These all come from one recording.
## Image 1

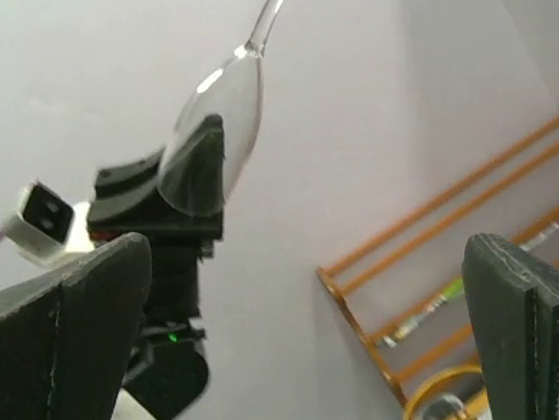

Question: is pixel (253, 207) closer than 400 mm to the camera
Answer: no

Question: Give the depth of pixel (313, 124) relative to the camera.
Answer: about 820 mm

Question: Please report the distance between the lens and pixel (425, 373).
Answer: about 865 mm

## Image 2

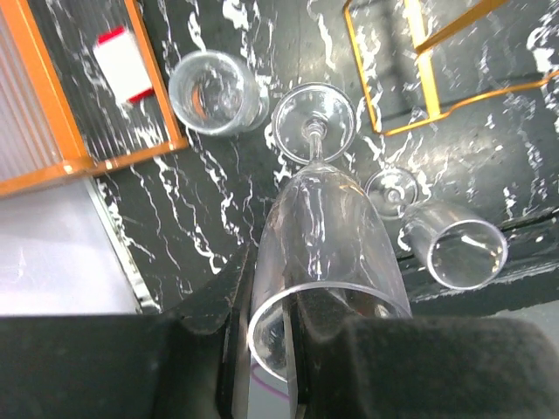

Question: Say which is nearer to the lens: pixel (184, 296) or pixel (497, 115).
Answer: pixel (497, 115)

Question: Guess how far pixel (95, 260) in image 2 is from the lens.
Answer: about 491 mm

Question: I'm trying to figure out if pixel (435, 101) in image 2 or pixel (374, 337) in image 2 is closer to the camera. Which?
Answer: pixel (374, 337) in image 2

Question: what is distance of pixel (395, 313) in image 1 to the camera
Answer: about 888 mm

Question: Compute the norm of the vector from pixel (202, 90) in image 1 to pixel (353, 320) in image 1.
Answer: about 554 mm

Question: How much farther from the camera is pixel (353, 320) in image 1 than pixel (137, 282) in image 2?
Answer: 336 mm

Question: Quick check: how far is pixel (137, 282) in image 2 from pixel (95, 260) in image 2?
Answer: about 67 mm

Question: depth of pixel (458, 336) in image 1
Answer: about 834 mm

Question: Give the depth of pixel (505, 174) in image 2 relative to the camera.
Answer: about 423 mm

